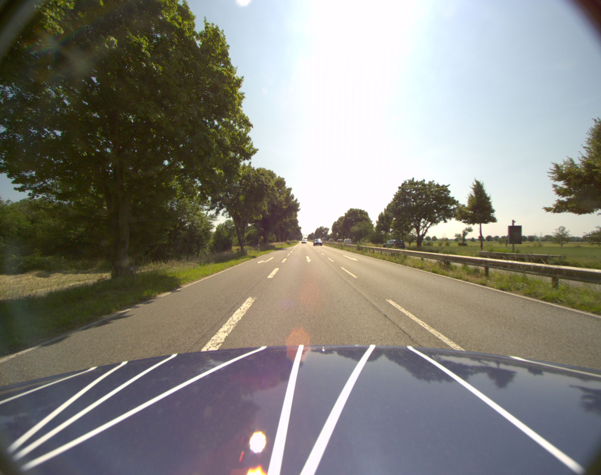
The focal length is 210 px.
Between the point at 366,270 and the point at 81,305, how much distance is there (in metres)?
10.5

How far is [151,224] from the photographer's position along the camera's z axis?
342 inches

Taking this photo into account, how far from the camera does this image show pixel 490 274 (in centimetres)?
812

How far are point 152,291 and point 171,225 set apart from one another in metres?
3.91

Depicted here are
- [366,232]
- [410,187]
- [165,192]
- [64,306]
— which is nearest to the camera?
[64,306]

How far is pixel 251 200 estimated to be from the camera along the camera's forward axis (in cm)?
2135

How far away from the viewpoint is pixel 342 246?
3039 centimetres

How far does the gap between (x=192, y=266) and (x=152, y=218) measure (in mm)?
6409

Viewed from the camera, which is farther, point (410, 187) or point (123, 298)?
point (410, 187)

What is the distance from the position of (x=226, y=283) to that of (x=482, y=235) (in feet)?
99.5

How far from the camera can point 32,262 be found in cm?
1816

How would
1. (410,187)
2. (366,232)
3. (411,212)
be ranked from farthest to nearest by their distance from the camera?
1. (366,232)
2. (410,187)
3. (411,212)

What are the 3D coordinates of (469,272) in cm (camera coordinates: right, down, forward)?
(683, 132, 860)

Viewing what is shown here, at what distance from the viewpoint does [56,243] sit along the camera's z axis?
2254 cm

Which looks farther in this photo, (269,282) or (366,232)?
(366,232)

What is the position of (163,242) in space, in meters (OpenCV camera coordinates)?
(-6.73, 0.14, 10.26)

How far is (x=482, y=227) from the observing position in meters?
25.6

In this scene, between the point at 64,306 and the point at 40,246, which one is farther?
the point at 40,246

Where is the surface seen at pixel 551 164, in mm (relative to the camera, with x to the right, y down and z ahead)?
(19579, -5939, 16577)

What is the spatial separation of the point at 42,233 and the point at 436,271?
39.6m

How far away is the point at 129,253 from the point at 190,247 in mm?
17456

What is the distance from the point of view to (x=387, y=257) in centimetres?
1466

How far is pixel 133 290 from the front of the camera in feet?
23.2
